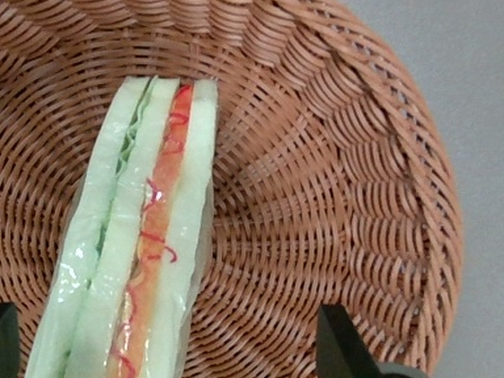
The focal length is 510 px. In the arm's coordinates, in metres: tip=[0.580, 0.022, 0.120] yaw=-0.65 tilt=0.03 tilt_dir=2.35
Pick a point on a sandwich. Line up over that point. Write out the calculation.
Sandwich: at (135, 260)
Going straight down, the gripper lands at: (177, 284)
Gap right in the picture ≈ -0.016 m
Gap up in the picture ≈ 0.008 m
Picture right, in the arm's axes = (cos(yaw), sin(yaw)) = (cos(-0.65), sin(-0.65)) = (0.796, -0.605)
Picture up, in the arm's axes = (-sin(yaw), cos(yaw)) = (0.605, 0.796)
Move = gap right * picture right + gap up * picture up = -0.016 * (0.796, -0.605) + 0.008 * (0.605, 0.796) = (-0.008, 0.016) m
New position = tip + move = (0.580, 0.022) + (-0.008, 0.016) = (0.572, 0.038) m
Distance to move = sqrt((-0.008)^2 + 0.016^2) = 0.018 m
Lined up already (within 0.02 m)? 0.018 < 0.02, so yes
